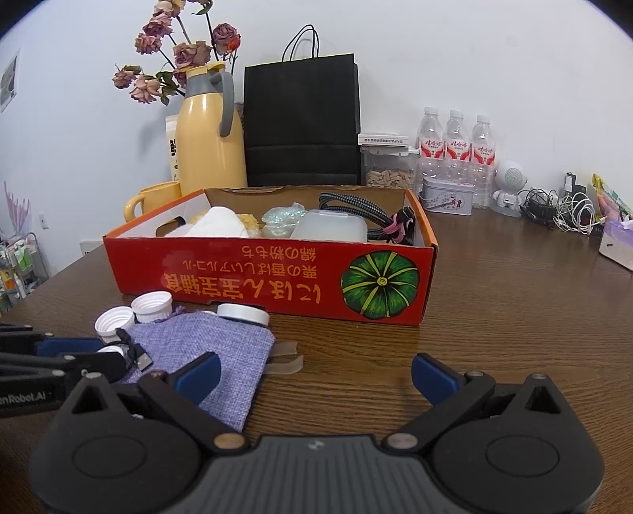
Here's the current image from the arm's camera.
<question>please estimate depth for point (292,141)
Measure in centimeters. Return JSON.</question>
<answer>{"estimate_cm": 57.0}</answer>
<question>Please tell me whether point (398,253) or point (558,290) is farther from the camera. Return JSON.</question>
<answer>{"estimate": "point (558,290)"}</answer>
<question>Please determine how far apart point (156,270) and point (398,253) are. Measure in centimeters. Return JSON.</question>
<answer>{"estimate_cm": 22.0}</answer>
<question>distance point (160,176) and point (290,166)
Measure in centimeters. Return JSON.</question>
<answer>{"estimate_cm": 48.8}</answer>
<question>What's the distance from my viewpoint to point (160,176) (centimeters)? Return JSON.</question>
<answer>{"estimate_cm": 79.1}</answer>
